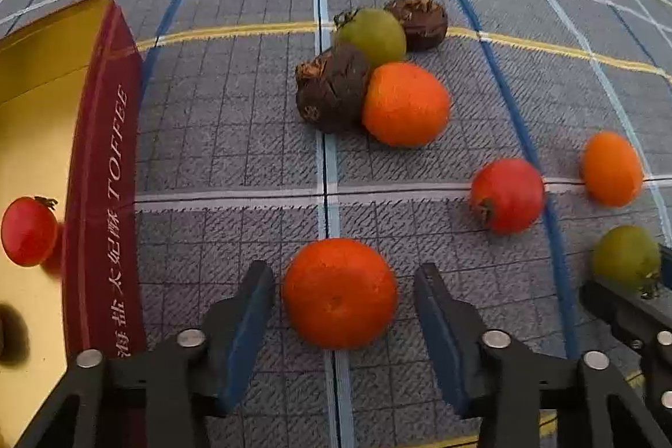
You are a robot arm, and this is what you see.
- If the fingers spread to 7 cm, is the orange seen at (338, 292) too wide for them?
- No.
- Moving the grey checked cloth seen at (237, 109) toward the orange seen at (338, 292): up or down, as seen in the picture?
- Down.
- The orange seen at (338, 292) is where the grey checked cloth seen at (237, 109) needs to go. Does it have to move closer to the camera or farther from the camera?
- Closer.
